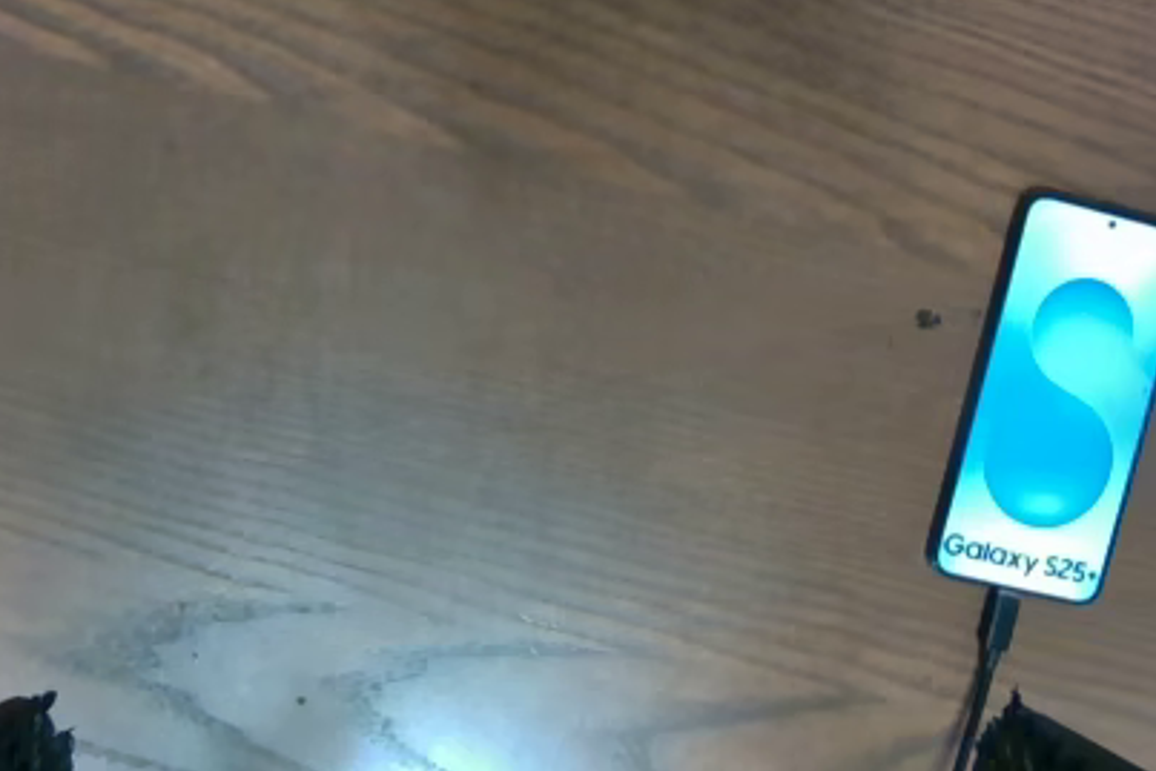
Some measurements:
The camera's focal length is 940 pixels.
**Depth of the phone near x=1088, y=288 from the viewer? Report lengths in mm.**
Looks like 372 millimetres.

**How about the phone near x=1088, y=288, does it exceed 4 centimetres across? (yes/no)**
yes

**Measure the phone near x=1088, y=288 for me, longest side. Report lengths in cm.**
Somewhere around 16.0 centimetres.

